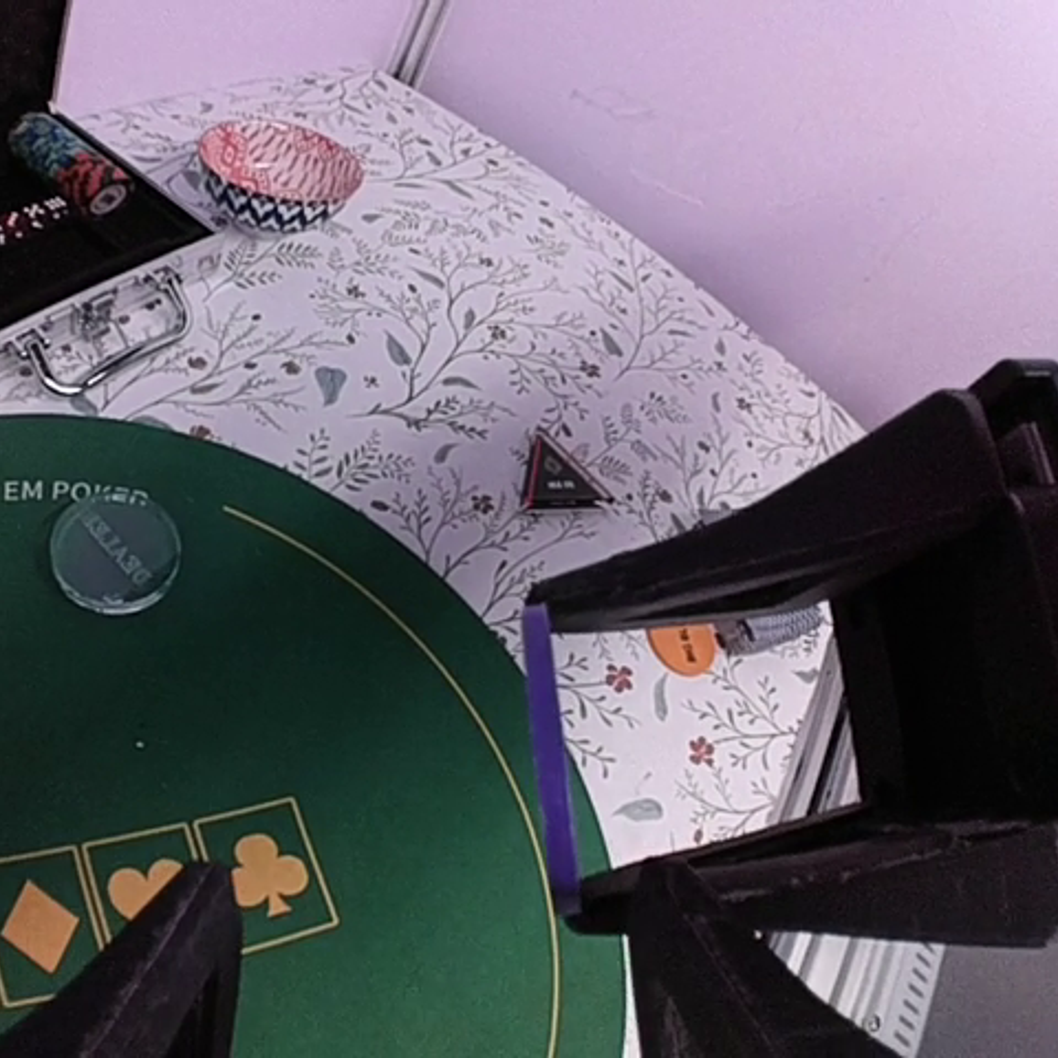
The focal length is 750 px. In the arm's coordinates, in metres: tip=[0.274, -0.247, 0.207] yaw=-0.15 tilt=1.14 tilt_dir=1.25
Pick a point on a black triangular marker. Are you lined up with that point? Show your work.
Black triangular marker: pixel (556, 483)
Going straight down, the gripper lands at: (244, 966)
Offset right in the image ≈ 0.150 m
Offset up in the image ≈ 0.274 m
Image right, in the arm's axes = (cos(yaw), sin(yaw)) = (cos(-0.15), sin(-0.15)) = (0.989, -0.149)
Image up, in the arm's axes = (-sin(yaw), cos(yaw)) = (0.149, 0.989)
Move = offset right × image right + offset up × image up = 0.150 × (0.989, -0.149) + 0.274 × (0.149, 0.989) = (0.189, 0.249) m
New position = tip + move = (0.274, -0.247) + (0.189, 0.249) = (0.463, 0.002) m
Distance to move = √(0.189² + 0.249²) = 0.313 m
Lined up (within 0.02 m)? 0.313 ≥ 0.02, so no
